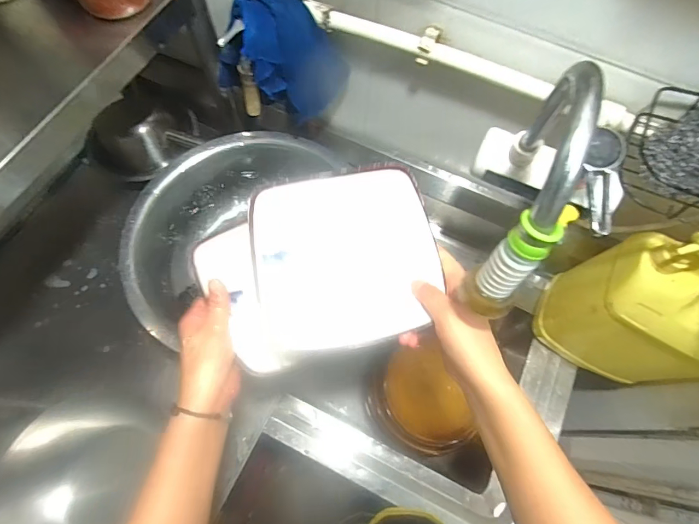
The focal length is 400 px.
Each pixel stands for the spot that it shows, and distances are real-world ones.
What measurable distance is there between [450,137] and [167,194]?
0.465 metres

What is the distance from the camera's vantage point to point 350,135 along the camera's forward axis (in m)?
0.709

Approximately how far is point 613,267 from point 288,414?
0.512 m

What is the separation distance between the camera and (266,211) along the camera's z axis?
433mm

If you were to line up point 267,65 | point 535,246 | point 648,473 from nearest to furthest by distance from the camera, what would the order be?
point 535,246, point 267,65, point 648,473

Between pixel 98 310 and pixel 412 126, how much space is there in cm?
61.2

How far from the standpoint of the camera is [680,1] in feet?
1.208

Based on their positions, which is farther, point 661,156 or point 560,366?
point 560,366

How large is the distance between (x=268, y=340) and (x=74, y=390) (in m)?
0.381

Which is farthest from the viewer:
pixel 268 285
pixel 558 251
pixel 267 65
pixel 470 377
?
pixel 558 251

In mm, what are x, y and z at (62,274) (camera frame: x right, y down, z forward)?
(-498, 21, 698)

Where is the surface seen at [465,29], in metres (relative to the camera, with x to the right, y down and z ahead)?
(0.136, -0.273, 0.472)

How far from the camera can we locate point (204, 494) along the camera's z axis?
37.7 centimetres

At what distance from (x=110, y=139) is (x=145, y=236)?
22.9 centimetres

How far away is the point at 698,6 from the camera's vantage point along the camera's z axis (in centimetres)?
36.4

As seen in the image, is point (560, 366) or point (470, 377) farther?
point (560, 366)

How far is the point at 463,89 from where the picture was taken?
54.7cm

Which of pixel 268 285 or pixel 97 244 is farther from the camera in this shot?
pixel 97 244

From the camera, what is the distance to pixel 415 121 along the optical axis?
0.635 metres

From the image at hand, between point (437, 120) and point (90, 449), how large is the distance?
712 millimetres

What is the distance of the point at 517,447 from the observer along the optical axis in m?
0.350

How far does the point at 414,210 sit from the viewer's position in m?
0.438

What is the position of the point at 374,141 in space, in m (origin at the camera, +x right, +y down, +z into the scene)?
(0.044, -0.209, 0.698)
